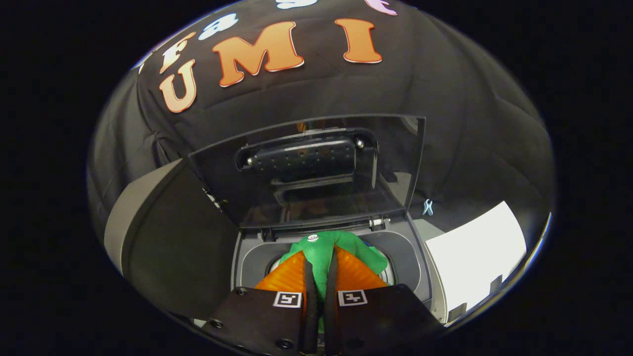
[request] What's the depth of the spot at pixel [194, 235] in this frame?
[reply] ~22.0 cm.
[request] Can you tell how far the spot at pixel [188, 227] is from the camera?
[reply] ~21.2 cm.
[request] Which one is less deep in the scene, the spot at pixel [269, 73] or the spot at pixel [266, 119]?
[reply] The spot at pixel [269, 73].
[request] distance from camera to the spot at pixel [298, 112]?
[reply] ~63.1 cm.
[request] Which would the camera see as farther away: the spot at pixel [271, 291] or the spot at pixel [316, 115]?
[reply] The spot at pixel [316, 115].
